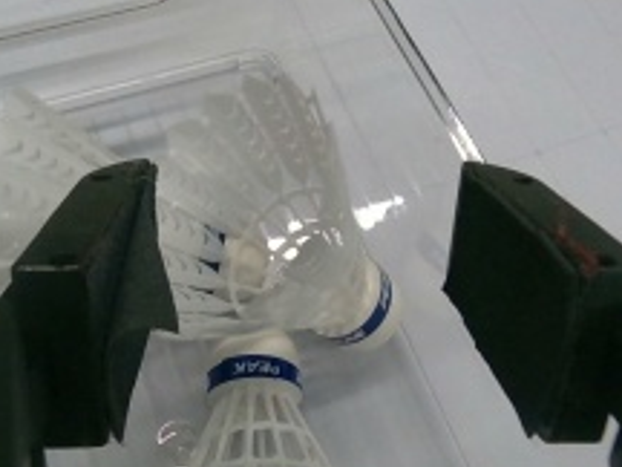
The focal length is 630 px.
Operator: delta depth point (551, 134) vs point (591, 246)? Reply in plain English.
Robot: The gap is 6.1 inches.
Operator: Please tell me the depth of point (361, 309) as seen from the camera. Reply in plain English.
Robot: 6.5 inches.
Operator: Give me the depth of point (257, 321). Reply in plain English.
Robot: Estimated at 6.4 inches.
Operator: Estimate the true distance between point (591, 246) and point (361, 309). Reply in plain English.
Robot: Approximately 3.4 inches.
